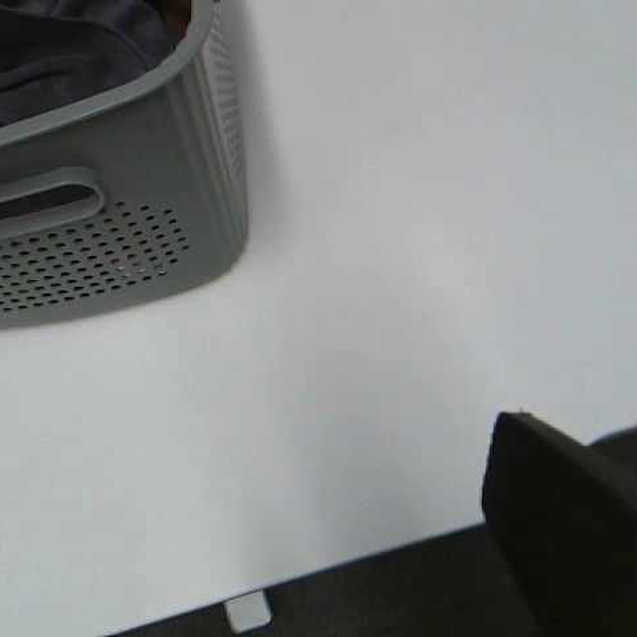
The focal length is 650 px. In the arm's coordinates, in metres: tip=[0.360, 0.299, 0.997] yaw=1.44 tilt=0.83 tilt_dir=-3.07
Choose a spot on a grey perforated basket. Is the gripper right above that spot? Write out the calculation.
Grey perforated basket: pixel (149, 149)
Going straight down, the gripper lands at: (321, 553)
Offset right in the picture: about -0.060 m
Offset up in the picture: about 0.167 m
Picture right, in the arm's axes = (cos(yaw), sin(yaw)) = (cos(1.44), sin(1.44)) = (0.130, 0.991)
Picture up, in the arm's axes = (-sin(yaw), cos(yaw)) = (-0.991, 0.130)
Move = offset right * picture right + offset up * picture up = -0.060 * (0.130, 0.991) + 0.167 * (-0.991, 0.130) = (-0.173, -0.038) m
Goal = tip + move = (0.360, 0.299) + (-0.173, -0.038) = (0.187, 0.261) m
Distance to move = sqrt((-0.173)^2 + (-0.038)^2) = 0.177 m
Lined up (within 0.02 m)? 0.177 >= 0.02, so no
